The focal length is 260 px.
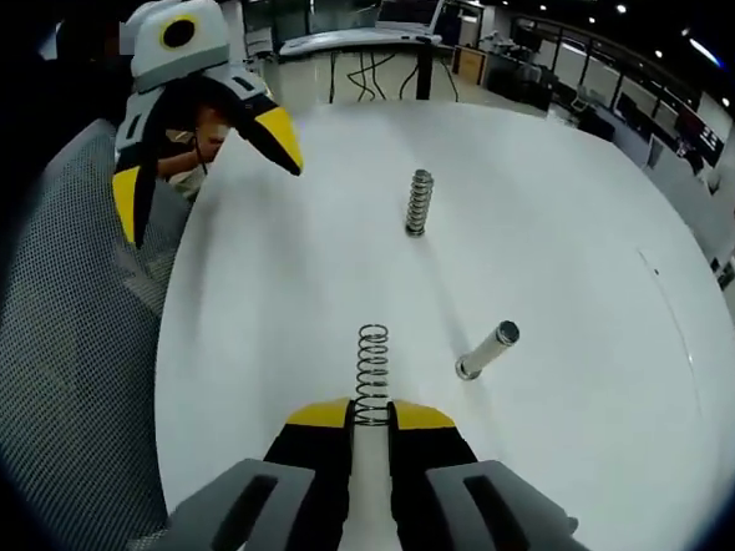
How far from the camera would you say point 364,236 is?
218 millimetres

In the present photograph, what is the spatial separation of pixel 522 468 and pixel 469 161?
0.330 m

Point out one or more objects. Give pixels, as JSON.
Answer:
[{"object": "spring", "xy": [370, 354]}]

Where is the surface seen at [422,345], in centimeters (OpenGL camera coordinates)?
(3.6, -4.5, -16.3)

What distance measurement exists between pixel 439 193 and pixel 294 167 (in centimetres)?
16.0

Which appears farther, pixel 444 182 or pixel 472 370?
pixel 444 182

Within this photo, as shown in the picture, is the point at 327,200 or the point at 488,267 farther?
the point at 327,200

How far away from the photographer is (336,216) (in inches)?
9.18

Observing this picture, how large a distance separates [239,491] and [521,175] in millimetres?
392

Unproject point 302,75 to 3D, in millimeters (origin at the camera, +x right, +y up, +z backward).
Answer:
(-973, 3053, -3068)

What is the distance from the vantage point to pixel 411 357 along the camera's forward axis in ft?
0.518

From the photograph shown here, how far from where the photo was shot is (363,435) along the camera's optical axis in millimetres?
130

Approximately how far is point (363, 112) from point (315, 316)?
0.385 m

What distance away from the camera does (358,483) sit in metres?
0.113

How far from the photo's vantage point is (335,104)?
1.436ft

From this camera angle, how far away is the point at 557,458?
0.109 m

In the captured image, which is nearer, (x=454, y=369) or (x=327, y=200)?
(x=454, y=369)

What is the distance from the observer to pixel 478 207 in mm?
244
